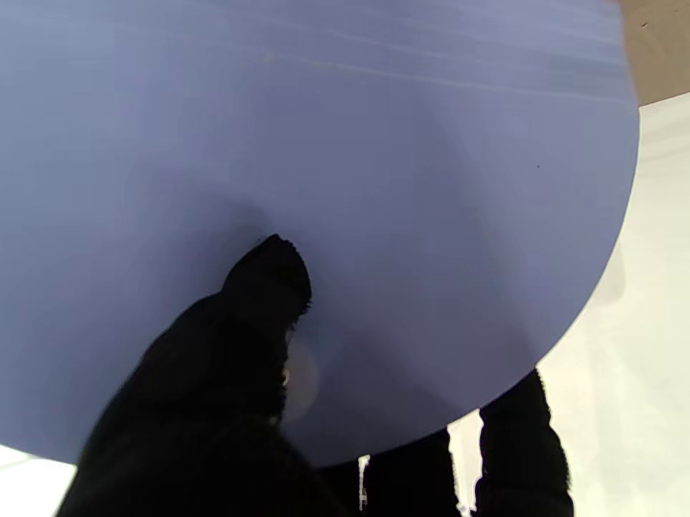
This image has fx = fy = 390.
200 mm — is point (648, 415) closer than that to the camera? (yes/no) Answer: no
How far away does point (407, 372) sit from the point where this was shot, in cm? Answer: about 11.2 cm
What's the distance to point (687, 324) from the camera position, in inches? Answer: about 12.2 in
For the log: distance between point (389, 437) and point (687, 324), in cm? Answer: about 32.2 cm
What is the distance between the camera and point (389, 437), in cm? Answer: about 10.8 cm
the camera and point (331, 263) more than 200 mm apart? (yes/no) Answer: no
